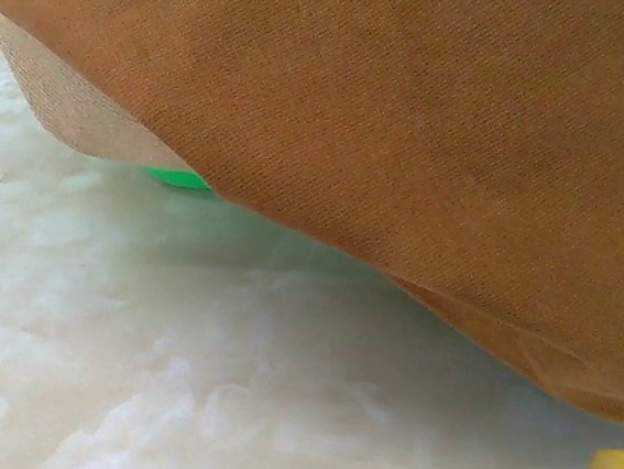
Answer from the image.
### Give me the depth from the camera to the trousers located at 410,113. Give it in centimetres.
11.5 centimetres.

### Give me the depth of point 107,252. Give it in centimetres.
23.2 centimetres.

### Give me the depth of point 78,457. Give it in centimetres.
17.2 centimetres.

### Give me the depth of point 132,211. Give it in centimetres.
24.8 centimetres.

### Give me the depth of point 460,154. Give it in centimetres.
11.6 centimetres.

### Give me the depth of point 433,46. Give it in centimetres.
11.2 centimetres.

